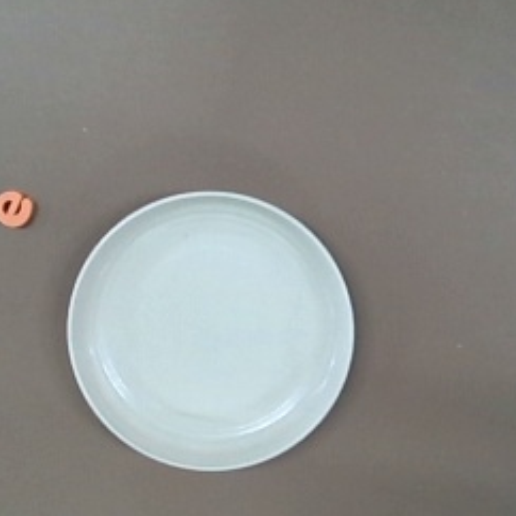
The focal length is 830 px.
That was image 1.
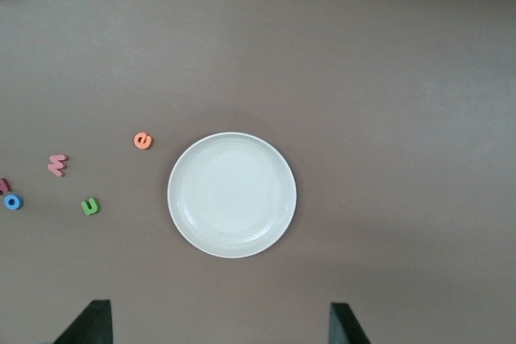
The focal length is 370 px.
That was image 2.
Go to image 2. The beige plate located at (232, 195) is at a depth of 23.3 inches.
